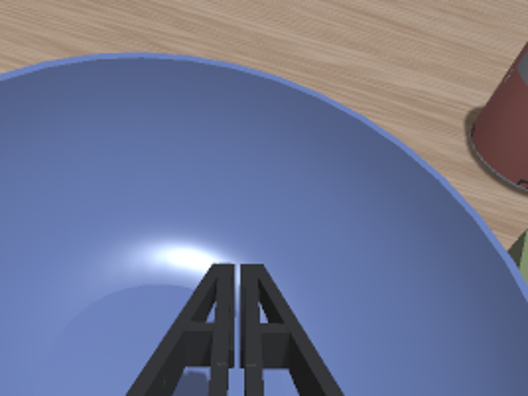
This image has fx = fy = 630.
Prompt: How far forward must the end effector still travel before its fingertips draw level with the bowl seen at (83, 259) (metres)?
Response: Close to 0.052 metres.

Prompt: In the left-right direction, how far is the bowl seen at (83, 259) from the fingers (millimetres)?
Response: Best guess: 52 millimetres left.

